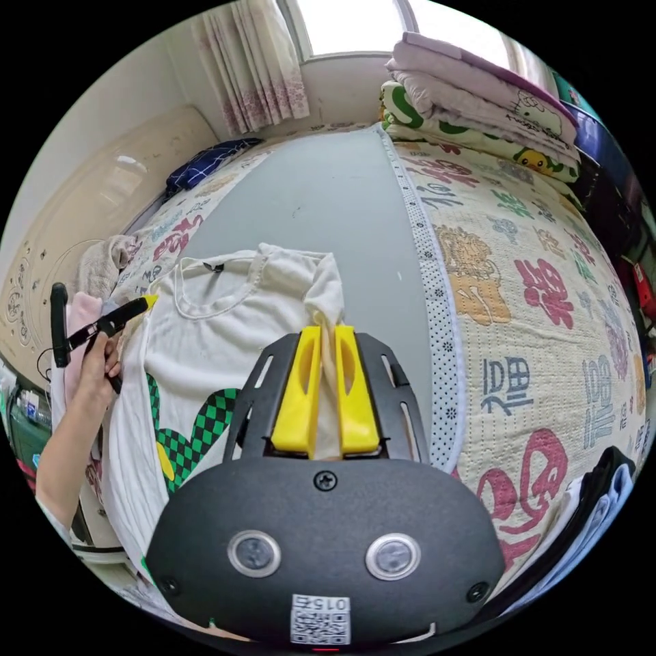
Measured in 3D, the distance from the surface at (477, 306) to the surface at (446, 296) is 5.5 cm.
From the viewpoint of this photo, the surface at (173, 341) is 27.5 cm away.
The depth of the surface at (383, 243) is 28.7 cm.
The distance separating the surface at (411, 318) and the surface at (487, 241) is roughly 26.5 cm.
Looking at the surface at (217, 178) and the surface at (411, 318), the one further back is the surface at (217, 178).
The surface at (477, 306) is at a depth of 23.0 cm.
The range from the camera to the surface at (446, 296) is 23.7 cm.
